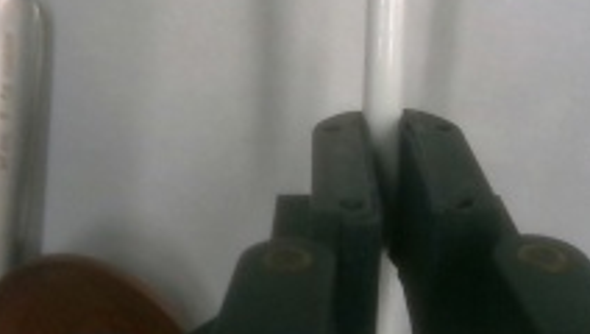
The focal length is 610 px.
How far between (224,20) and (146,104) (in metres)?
0.03

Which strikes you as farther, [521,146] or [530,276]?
[521,146]

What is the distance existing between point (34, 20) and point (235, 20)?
43mm

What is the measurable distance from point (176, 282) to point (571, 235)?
0.10m

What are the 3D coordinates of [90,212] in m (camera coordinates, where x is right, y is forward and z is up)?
(-0.047, 0.145, -0.010)

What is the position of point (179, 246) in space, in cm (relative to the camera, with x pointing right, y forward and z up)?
(-2.7, 14.9, -1.9)

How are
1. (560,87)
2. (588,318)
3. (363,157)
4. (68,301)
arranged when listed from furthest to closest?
1. (560,87)
2. (68,301)
3. (363,157)
4. (588,318)

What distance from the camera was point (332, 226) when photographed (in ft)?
0.24

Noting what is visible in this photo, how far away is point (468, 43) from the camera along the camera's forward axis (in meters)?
0.14

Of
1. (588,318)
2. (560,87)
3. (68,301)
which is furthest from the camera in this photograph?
(560,87)

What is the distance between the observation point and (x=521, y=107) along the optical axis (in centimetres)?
15.0

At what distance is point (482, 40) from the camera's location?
14.5cm

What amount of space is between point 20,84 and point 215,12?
4.5 centimetres

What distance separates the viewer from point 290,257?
0.07m

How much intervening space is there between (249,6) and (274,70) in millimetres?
16

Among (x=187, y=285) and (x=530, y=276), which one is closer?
(x=530, y=276)

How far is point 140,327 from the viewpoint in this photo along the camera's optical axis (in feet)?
0.43

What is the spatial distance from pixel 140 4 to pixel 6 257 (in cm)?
6.5

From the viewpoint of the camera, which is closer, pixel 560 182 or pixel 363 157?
pixel 363 157

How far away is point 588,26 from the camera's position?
14.7 cm

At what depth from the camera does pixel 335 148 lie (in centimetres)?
9.0

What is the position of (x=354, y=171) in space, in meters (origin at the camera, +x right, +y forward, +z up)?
(0.008, 0.084, 0.000)

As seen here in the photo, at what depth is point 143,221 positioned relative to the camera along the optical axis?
146 mm
